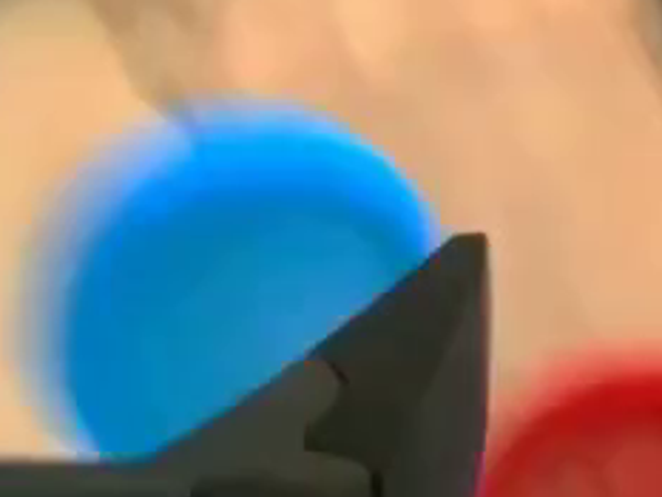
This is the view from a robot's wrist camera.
<question>What's the 3D distance the spot at pixel (x=291, y=257) to the spot at pixel (x=407, y=413)?</question>
<answer>24.9 centimeters</answer>
<question>What's the 3D distance the spot at pixel (x=407, y=410) to the spot at pixel (x=174, y=265)?</question>
<answer>25.1 centimeters</answer>
<question>What's the 3D distance the spot at pixel (x=217, y=203) to the spot at pixel (x=46, y=450)?</question>
<answer>11.9 centimeters</answer>
<question>Tell me the distance from the camera to the spot at pixel (x=46, y=450).</question>
<answer>36.9 centimeters</answer>
<question>Report the depth value at the spot at pixel (x=174, y=265).</question>
<answer>31.4 centimeters</answer>
